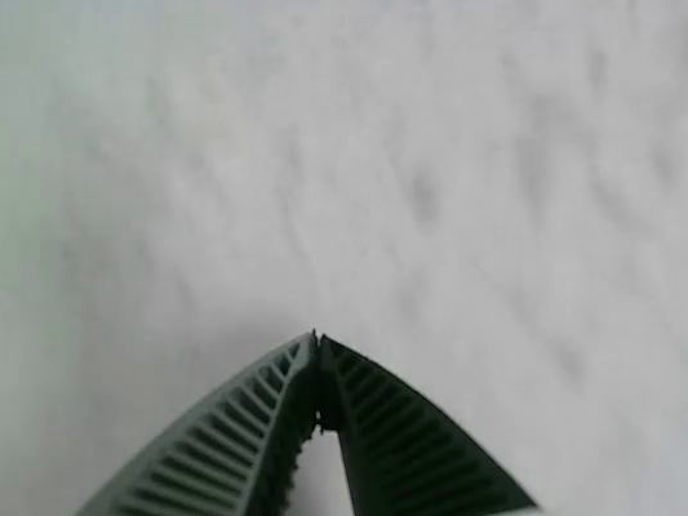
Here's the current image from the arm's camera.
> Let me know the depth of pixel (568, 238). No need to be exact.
6 in
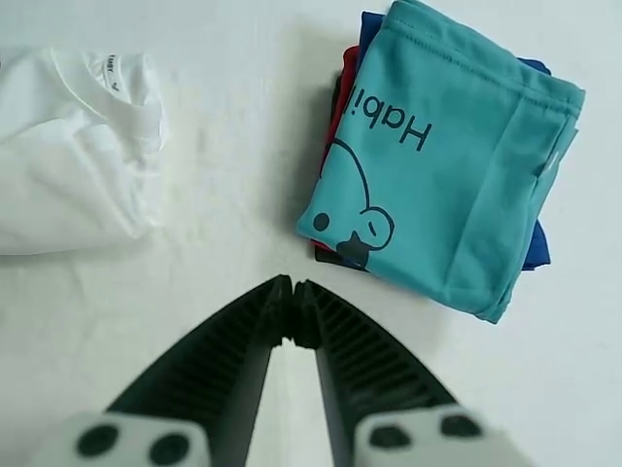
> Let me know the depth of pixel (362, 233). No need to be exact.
11 in
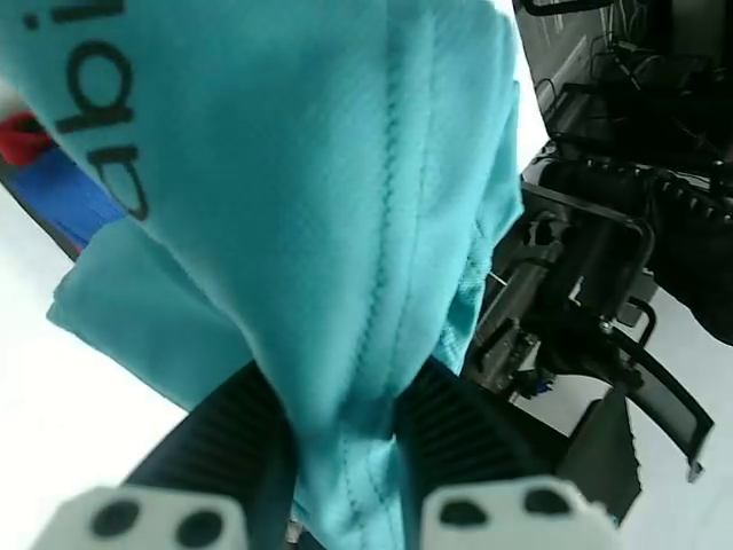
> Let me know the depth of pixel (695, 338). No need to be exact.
83 in
